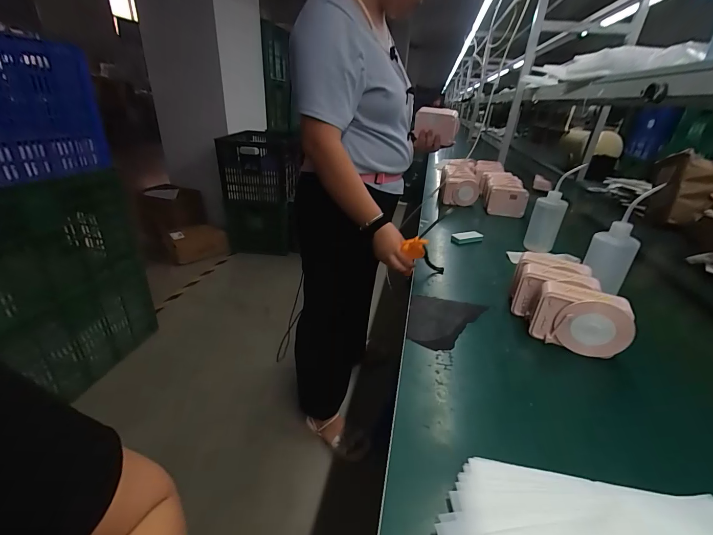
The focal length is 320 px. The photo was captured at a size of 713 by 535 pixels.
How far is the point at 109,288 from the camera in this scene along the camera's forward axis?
131.1cm

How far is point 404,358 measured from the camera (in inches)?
19.98

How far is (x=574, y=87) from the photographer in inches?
44.45

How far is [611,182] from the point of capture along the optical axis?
155.9 cm

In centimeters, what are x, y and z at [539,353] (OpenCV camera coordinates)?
(30.7, 14.4, 54.0)

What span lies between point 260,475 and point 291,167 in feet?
5.480

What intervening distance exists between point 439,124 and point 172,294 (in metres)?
1.670

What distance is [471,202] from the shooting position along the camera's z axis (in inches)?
48.45

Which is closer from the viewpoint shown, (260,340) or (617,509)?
(617,509)

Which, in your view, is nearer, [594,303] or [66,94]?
[594,303]

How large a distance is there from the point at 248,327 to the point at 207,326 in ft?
0.698

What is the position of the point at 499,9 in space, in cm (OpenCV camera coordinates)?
(89.6, -161.7, 201.8)

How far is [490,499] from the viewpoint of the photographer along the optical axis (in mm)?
324

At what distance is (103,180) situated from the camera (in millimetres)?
1185

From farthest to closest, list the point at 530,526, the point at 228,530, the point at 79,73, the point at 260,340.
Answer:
1. the point at 260,340
2. the point at 79,73
3. the point at 228,530
4. the point at 530,526

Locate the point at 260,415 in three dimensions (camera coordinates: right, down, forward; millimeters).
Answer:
(-352, 543, 1181)

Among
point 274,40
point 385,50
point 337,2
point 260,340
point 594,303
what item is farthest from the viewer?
point 274,40

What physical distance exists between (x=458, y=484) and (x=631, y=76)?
100.9 cm

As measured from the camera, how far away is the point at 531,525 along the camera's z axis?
0.302 meters

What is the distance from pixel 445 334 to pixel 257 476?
829 millimetres

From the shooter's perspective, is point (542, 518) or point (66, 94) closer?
point (542, 518)

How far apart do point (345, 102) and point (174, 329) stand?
4.747ft

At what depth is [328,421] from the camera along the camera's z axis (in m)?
1.147
